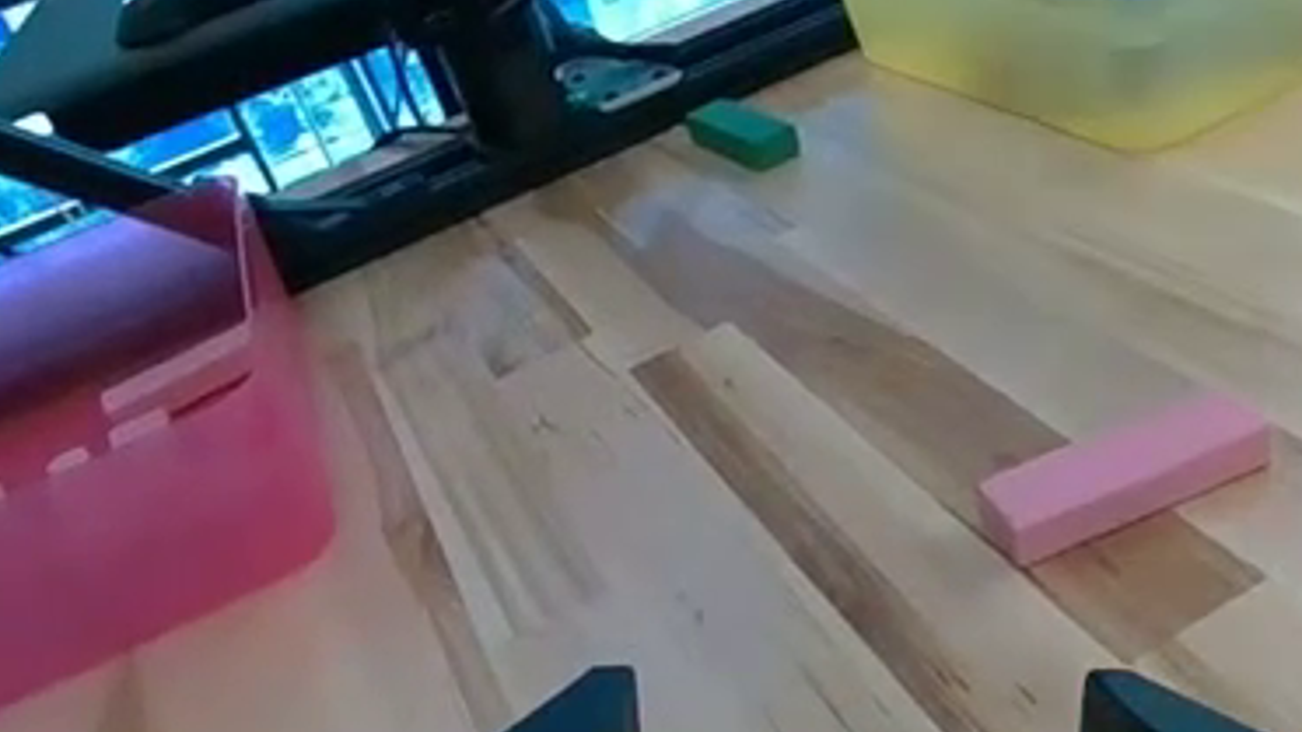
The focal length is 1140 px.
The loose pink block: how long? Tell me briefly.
Around 0.078 metres long.
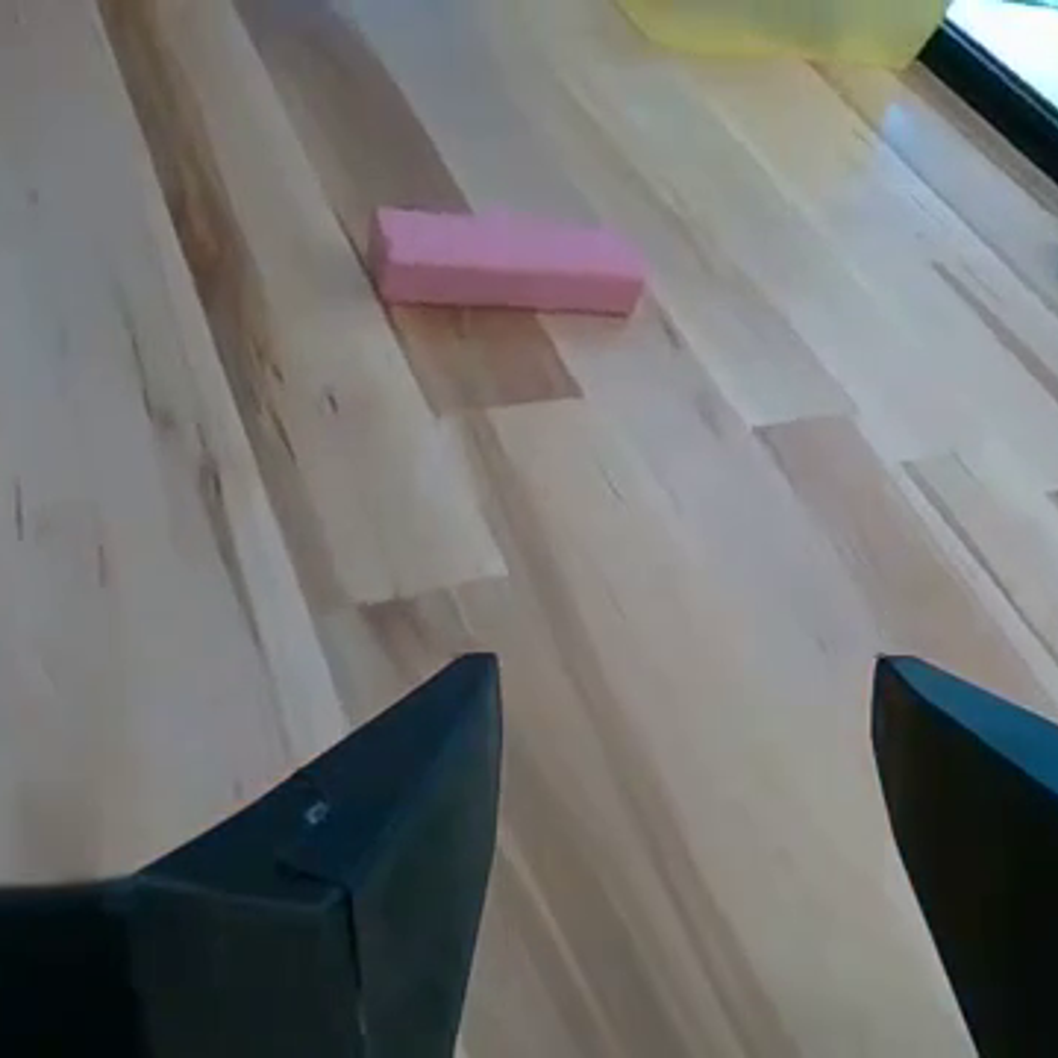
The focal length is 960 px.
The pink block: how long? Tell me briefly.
Around 0.076 metres long.
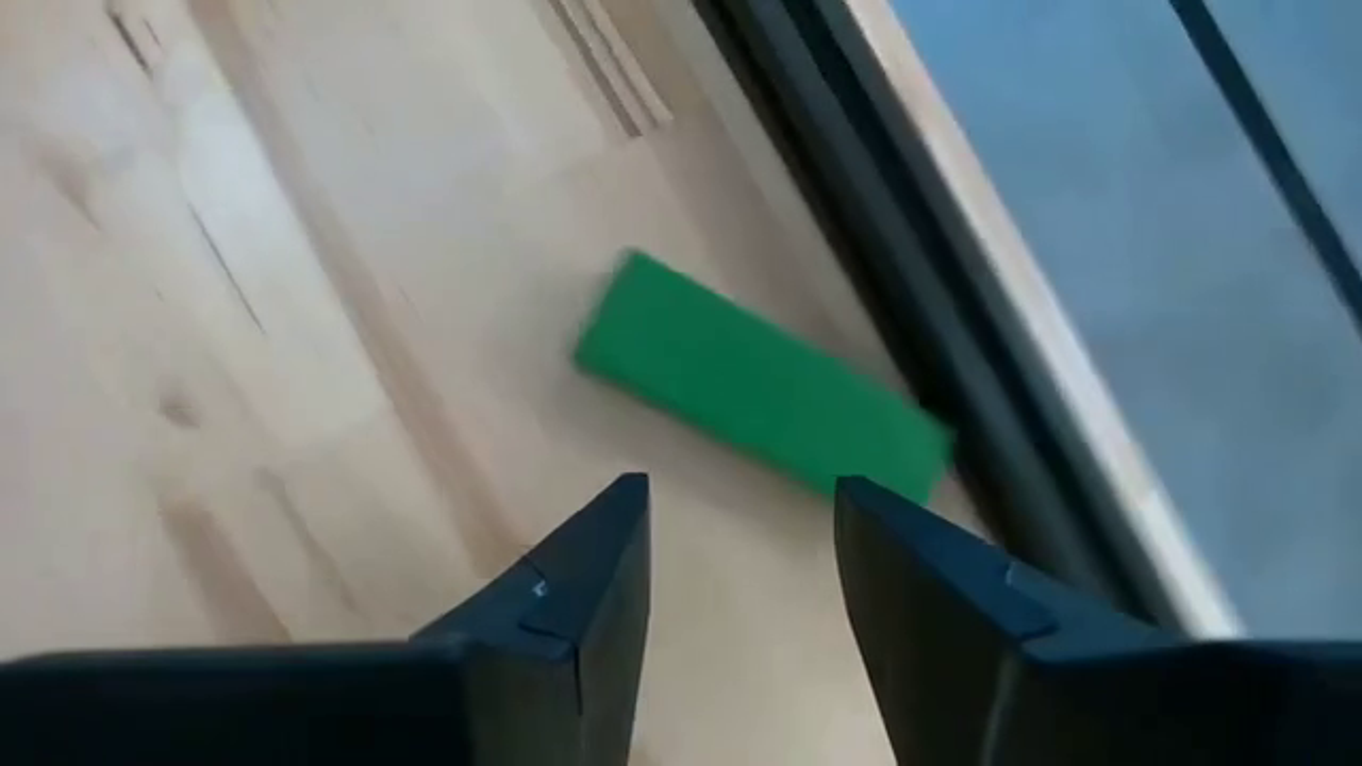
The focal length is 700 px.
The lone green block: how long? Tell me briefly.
Around 0.074 metres long.
